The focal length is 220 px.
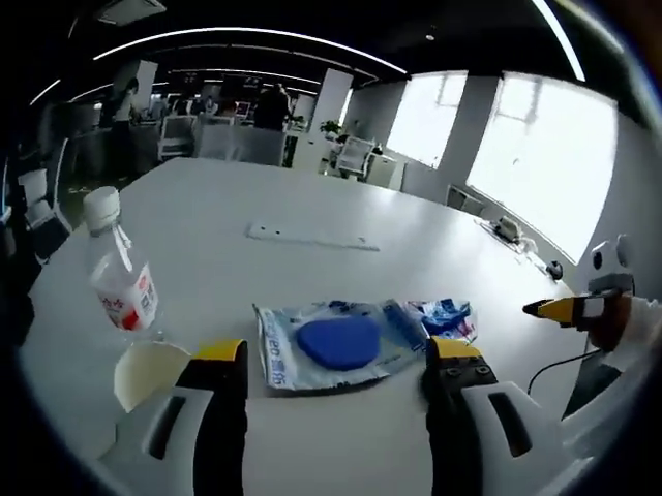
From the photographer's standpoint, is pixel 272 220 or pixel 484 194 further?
pixel 484 194

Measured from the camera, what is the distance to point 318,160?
3.024 metres

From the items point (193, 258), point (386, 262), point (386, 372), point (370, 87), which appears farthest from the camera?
point (370, 87)

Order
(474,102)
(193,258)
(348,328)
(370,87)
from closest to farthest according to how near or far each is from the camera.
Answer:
(348,328)
(193,258)
(474,102)
(370,87)

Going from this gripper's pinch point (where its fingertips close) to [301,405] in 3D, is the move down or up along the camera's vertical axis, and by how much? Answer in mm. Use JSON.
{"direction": "down", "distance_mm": 110}

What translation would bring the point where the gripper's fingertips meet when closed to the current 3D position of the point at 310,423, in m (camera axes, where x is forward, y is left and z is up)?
(0.035, 0.023, -0.122)

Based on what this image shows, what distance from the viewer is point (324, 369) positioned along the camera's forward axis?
215mm

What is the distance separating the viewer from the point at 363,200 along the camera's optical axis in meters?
0.793

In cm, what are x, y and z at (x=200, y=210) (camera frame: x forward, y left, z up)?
(43.1, 31.8, 8.2)

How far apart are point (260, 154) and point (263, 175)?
274 millimetres

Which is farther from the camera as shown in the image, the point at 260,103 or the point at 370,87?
the point at 370,87

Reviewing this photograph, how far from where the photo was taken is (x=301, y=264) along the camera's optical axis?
38.0 centimetres

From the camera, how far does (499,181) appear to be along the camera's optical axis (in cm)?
197.9

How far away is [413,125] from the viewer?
3.460 meters

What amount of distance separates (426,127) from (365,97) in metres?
2.972

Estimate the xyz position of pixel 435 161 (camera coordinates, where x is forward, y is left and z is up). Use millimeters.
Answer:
(2929, -1507, 1284)

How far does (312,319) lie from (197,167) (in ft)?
2.487

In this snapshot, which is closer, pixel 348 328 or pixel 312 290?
pixel 348 328

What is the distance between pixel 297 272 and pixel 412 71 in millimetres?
4852

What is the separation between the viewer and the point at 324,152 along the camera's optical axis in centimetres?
301.5

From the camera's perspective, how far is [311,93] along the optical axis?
16.250 ft

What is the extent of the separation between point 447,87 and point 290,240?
3.899 m

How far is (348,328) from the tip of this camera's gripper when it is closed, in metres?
0.158

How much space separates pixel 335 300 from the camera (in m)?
0.327

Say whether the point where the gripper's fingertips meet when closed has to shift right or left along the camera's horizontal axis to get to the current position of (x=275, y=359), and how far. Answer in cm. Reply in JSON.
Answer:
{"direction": "left", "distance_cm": 6.1}

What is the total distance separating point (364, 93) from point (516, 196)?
17.188 ft

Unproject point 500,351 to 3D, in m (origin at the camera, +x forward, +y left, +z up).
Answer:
(0.295, -0.312, -0.204)
